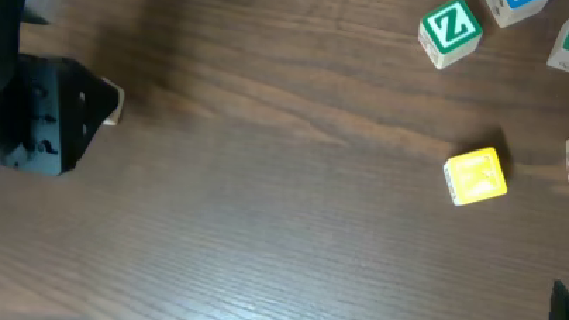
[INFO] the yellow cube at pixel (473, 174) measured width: 3.2 centimetres
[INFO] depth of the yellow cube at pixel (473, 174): 28.7 centimetres
